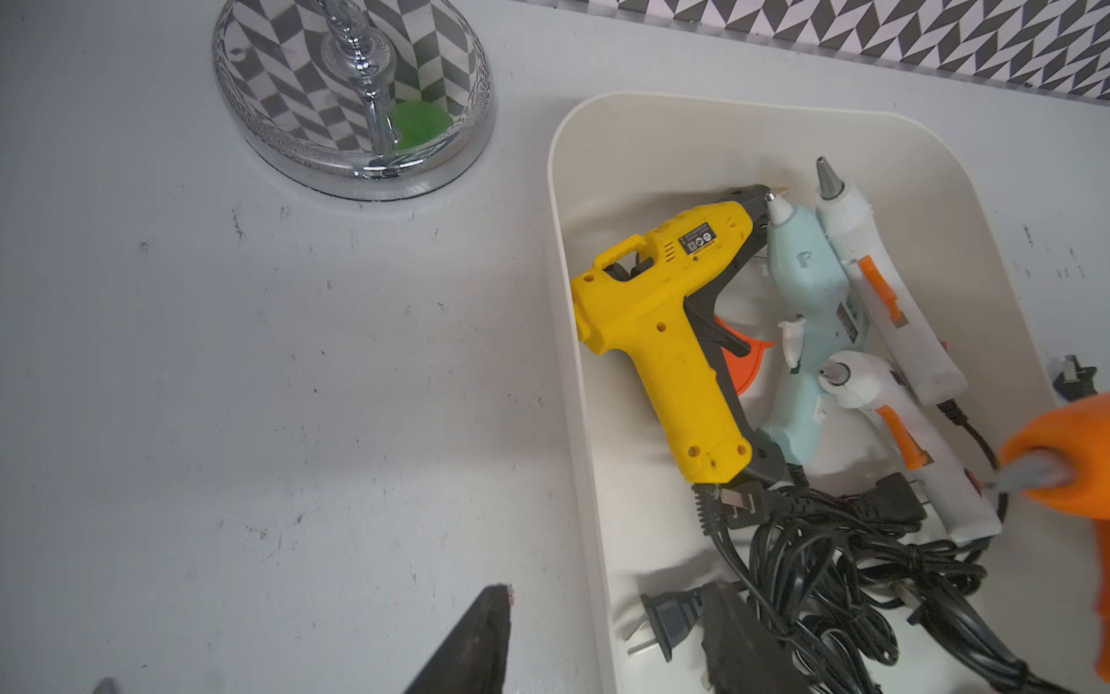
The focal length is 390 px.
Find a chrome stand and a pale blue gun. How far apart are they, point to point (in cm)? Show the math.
Chrome stand: pixel (354, 107), depth ≈ 22.6 cm
Pale blue gun: pixel (805, 281), depth ≈ 22.4 cm
Offset across the image ≈ 27.9 cm
Depth offset = 22.6 - 22.4 = 0.2 cm
Total distance = sqrt(offset across the image^2 + depth offset^2) = sqrt(27.9^2 + 0.2^2) = 27.9 cm
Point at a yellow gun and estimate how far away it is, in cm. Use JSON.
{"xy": [660, 312], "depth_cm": 19.6}
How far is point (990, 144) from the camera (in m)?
0.406
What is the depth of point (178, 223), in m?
0.208
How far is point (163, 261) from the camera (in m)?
0.201
